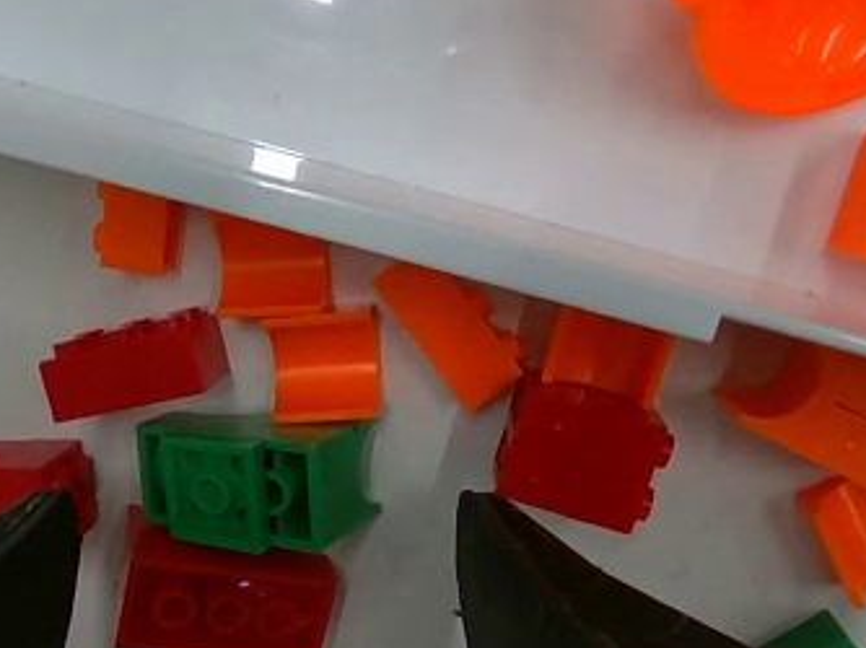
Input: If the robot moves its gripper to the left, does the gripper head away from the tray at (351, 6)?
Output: Yes.
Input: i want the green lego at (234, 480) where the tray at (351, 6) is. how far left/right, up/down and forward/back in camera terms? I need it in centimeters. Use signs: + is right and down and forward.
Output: 1.6, -6.5, -0.7
